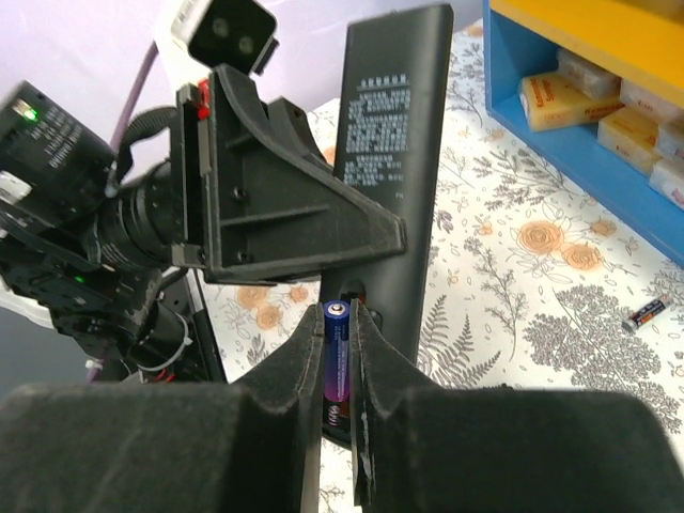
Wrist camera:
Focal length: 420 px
Which of point (136,190) and point (332,213) is the camera farther from? Reply in plain English.
Point (136,190), by depth.

Checking: how far is point (416,304) from my camera right now? Reply in plain English.
It's roughly 6.5 inches from the lens.

Point (455,413) and point (145,199): which of them is farther from the lens? Reply in plain English.
It would be point (145,199).

Next, the distance between point (136,190) and point (332,213). Reply in plain English.
~4.9 inches

What is the depth value of point (361,115)? Reply in plain English.
It's about 6.8 inches away.

